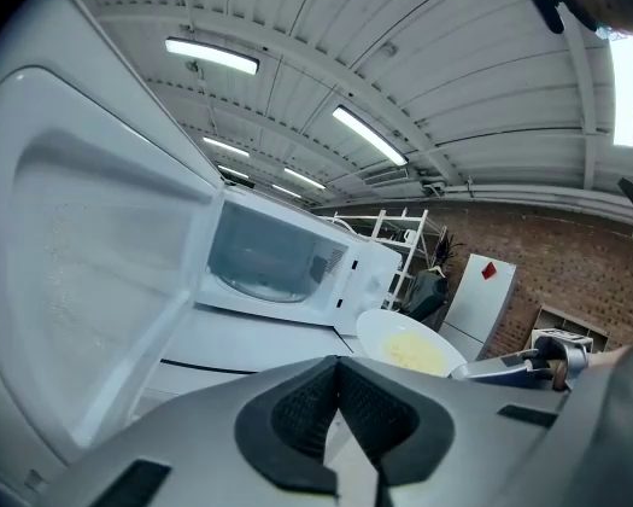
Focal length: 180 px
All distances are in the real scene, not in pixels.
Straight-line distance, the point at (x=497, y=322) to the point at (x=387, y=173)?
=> Between the point at (x=497, y=322) and the point at (x=387, y=173), the distance is 2.9 m.
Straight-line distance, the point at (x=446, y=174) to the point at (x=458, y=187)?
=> Between the point at (x=446, y=174) and the point at (x=458, y=187), the distance is 0.3 m.
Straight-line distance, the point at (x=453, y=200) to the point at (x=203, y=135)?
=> Between the point at (x=453, y=200) and the point at (x=203, y=135), the distance is 5.6 m.
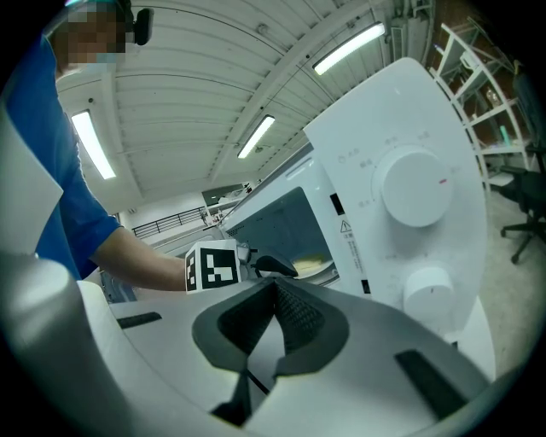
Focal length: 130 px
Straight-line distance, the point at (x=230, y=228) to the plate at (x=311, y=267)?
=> Between the point at (x=230, y=228) and the plate at (x=311, y=267), the distance is 0.2 m.
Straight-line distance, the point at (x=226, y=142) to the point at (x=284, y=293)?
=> Between the point at (x=226, y=142) and the point at (x=284, y=293), the distance is 3.0 m.
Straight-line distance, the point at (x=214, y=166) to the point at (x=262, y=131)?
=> Between the point at (x=214, y=166) and the point at (x=262, y=131), the distance is 1.6 m.
